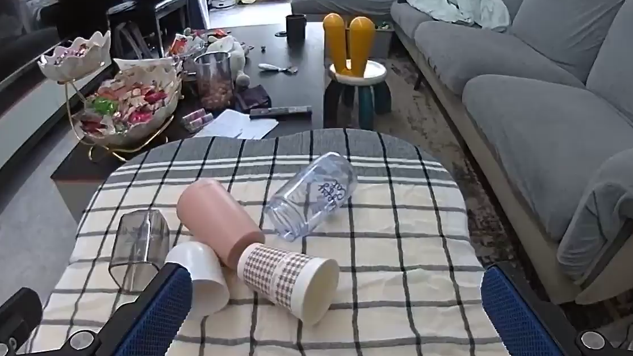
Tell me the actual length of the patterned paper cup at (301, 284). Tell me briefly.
close to 10.3 cm
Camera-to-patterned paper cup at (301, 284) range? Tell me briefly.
Depth: 30.9 cm.
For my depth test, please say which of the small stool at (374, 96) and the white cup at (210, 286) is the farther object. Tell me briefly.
The small stool is the more distant one.
